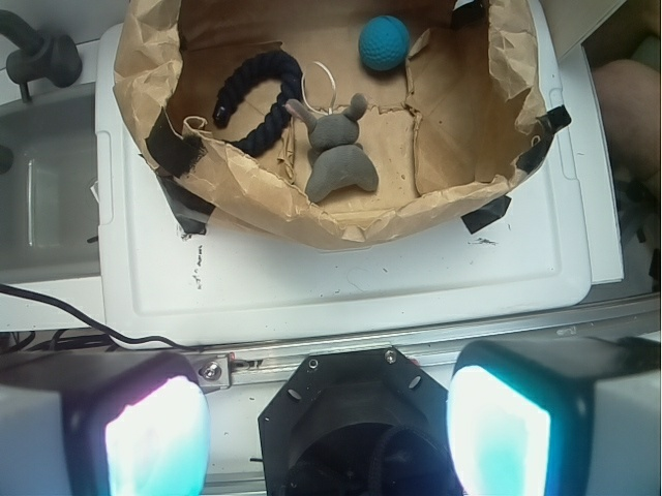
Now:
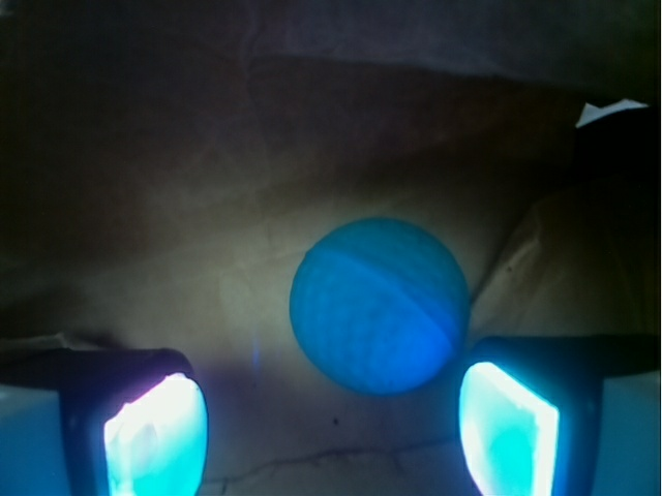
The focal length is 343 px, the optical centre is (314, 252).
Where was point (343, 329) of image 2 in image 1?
[376, 34]
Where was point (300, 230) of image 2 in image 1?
[360, 30]
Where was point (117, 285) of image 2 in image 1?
[290, 38]
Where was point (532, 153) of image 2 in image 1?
[439, 17]
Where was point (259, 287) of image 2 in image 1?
[342, 46]
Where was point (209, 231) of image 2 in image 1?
[329, 24]
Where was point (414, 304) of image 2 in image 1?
[394, 30]
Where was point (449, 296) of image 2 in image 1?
[403, 33]
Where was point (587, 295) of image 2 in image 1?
[450, 64]
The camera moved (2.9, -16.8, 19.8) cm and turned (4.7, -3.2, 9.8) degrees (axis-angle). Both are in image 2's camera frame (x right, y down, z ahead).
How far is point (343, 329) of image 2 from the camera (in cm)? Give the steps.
Match in image 1: (376, 34)
Lens distortion: too large to triangulate
Estimated depth: about 6.6 cm
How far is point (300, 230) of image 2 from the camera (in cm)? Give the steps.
Match in image 1: (360, 30)
Lens distortion: too large to triangulate
Estimated depth: about 10.2 cm
